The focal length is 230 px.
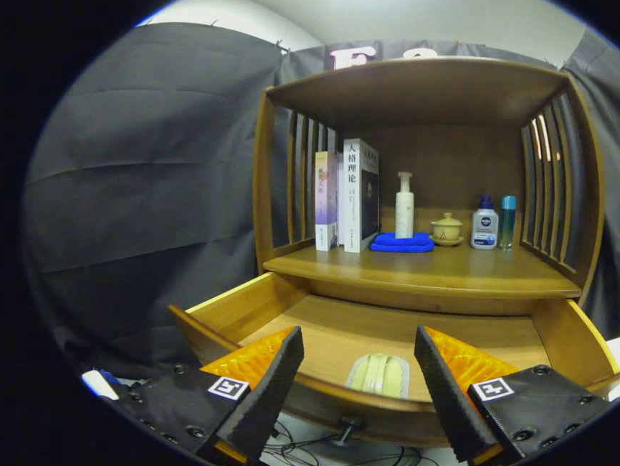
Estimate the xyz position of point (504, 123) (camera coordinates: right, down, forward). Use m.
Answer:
(0.452, -0.325, 0.364)

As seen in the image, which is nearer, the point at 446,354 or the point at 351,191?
the point at 446,354

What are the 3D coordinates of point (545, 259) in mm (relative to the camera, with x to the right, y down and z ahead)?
(425, 56, 267)

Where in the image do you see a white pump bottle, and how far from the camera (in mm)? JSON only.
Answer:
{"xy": [404, 206], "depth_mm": 501}

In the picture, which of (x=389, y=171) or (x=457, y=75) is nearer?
(x=457, y=75)

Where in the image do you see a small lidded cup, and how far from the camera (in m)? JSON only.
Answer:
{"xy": [448, 229], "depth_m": 0.454}

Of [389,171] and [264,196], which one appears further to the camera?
[389,171]

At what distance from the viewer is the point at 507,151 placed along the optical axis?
0.410 meters

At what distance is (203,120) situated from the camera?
85.8 cm

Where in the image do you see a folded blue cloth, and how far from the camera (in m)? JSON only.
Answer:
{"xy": [402, 243], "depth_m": 0.461}

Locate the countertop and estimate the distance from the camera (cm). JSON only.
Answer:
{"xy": [432, 271], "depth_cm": 32.5}

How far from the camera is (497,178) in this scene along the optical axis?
442 mm

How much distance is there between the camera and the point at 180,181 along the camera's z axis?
82.4cm

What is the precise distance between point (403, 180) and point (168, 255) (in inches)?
33.98

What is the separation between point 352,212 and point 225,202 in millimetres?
666

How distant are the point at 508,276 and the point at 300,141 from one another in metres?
0.524

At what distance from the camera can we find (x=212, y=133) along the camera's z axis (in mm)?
905

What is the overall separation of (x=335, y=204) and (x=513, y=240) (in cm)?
46.7

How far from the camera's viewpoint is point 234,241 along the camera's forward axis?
37.75 inches

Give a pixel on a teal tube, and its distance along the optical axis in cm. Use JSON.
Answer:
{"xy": [508, 222], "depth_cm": 37.9}

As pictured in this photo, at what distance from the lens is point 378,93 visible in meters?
0.377

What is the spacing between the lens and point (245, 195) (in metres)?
0.990
